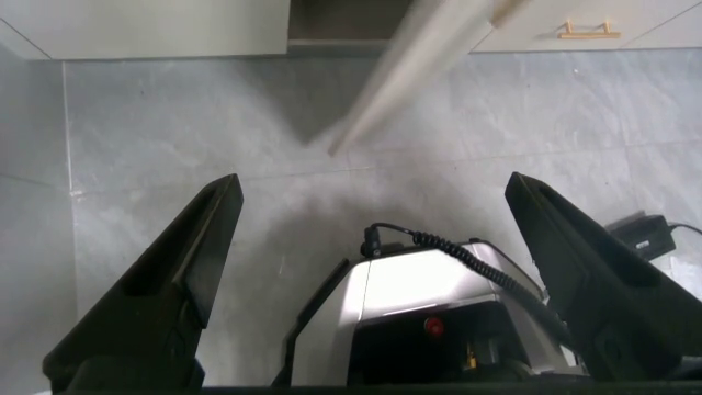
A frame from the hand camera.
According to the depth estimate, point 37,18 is 0.487 metres from the camera.
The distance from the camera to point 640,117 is 1.025 metres.
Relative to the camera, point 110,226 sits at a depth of 0.702 metres.
